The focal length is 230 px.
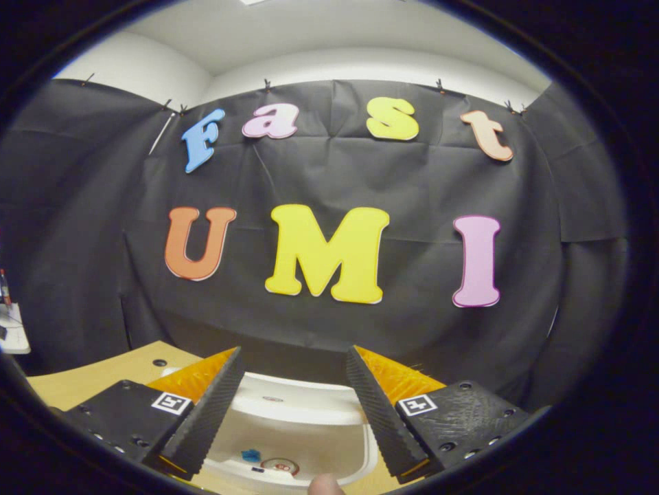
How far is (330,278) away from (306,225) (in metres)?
0.19

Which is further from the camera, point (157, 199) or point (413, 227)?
point (157, 199)

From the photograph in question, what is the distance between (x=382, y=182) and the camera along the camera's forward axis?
2.074 ft

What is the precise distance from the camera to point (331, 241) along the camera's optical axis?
2.051 ft

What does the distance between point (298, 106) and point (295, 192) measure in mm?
466

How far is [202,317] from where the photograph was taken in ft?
2.08

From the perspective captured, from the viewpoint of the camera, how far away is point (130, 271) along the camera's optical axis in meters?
0.67

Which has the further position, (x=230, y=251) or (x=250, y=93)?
(x=250, y=93)

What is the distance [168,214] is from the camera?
71.8 cm

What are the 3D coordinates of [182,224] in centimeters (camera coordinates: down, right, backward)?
(-10.6, -55.1, -69.1)

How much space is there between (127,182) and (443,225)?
4.328ft

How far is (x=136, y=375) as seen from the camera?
1.186 feet

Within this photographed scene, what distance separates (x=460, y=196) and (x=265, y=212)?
623 mm

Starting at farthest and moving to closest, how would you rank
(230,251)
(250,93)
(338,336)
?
(250,93) > (230,251) > (338,336)

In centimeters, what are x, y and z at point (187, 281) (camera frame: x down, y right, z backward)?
(13.7, -50.7, -65.8)

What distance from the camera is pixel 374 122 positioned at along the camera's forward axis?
0.66 metres

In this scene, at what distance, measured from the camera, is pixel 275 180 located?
26.51 inches

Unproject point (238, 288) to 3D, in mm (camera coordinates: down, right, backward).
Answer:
(148, -288, -642)

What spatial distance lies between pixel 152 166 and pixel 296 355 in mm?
1159

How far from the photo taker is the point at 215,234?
0.67 m

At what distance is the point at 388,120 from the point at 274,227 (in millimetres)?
604

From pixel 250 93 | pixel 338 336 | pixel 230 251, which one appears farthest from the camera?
pixel 250 93

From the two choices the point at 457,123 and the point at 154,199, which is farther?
the point at 154,199
